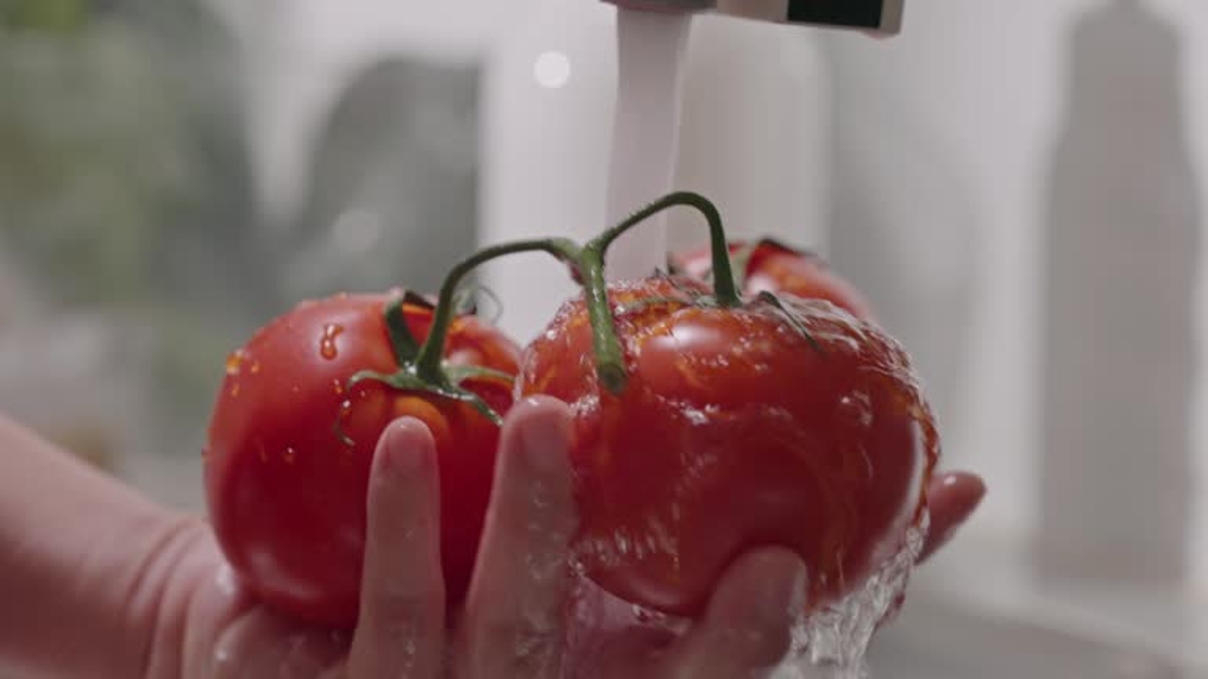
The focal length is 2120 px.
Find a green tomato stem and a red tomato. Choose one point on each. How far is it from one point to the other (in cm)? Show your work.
Green tomato stem: at (601, 286), depth ≈ 38.4 cm
Red tomato: at (736, 442), depth ≈ 36.9 cm
Offset in the image plane ≈ 3.6 cm
Depth offset = 38.4 − 36.9 = 1.5 cm
Distance = √(offset in the image plane² + depth offset²) = √(3.6² + 1.5²) = 3.9 cm
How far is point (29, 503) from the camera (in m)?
0.57
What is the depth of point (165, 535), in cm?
56.7
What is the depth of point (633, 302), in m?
0.39
